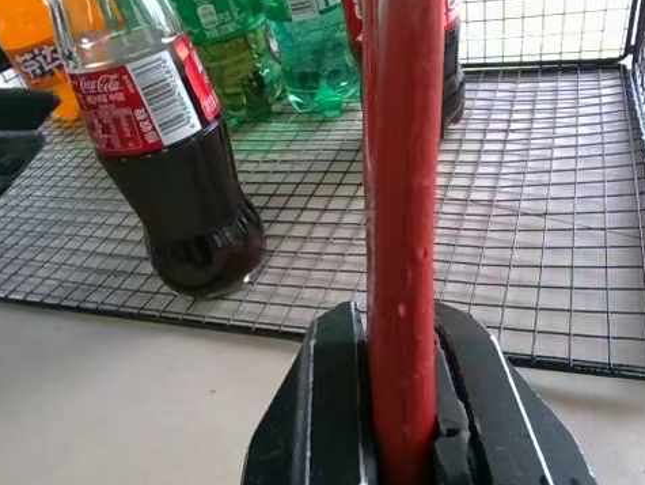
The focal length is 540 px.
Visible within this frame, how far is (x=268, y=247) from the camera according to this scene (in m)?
0.279

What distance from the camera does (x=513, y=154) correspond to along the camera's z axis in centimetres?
30.1

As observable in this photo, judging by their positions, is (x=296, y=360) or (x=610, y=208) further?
(x=610, y=208)

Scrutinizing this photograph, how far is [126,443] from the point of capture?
206mm

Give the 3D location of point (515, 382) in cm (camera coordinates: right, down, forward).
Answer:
(2.5, 1.8, 6.8)

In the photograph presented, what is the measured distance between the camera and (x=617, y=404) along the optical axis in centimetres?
17.5

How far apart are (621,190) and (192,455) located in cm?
22.9

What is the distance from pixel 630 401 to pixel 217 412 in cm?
14.9

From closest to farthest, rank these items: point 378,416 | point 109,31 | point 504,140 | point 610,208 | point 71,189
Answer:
point 378,416 < point 109,31 < point 610,208 < point 504,140 < point 71,189

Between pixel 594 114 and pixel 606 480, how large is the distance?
0.229 m

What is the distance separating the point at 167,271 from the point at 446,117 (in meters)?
0.176

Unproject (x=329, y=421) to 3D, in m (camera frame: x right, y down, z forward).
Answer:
(0.001, 0.021, 0.061)

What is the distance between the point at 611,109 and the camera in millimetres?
315

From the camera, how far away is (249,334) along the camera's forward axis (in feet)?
0.778

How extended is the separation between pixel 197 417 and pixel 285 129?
222mm

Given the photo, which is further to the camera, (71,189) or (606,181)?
(71,189)

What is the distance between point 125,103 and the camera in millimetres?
208

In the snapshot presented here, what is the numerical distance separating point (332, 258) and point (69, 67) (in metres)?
0.138

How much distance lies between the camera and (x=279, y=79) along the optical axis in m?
0.371

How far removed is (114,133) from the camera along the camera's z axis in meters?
0.214

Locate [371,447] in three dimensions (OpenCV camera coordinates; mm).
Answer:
(6, 23, 59)

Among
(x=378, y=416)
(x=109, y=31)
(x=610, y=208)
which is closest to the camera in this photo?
(x=378, y=416)

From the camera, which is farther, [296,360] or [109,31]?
[109,31]
